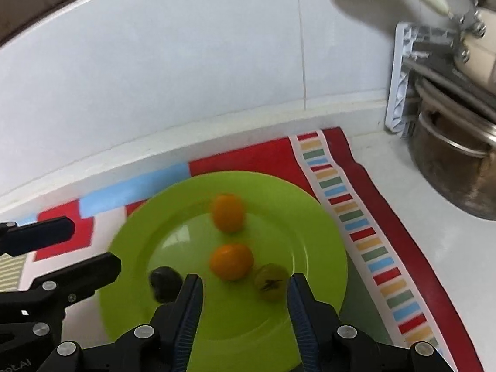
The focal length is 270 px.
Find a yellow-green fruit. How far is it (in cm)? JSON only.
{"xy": [271, 278], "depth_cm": 19.3}
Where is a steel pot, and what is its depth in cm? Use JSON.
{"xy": [472, 169], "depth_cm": 20.0}
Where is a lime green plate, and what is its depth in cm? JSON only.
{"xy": [244, 346], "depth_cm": 17.9}
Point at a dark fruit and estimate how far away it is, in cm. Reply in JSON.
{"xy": [164, 279], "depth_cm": 20.5}
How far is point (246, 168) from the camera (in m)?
0.313
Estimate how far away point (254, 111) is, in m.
0.315
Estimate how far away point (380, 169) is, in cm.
30.1
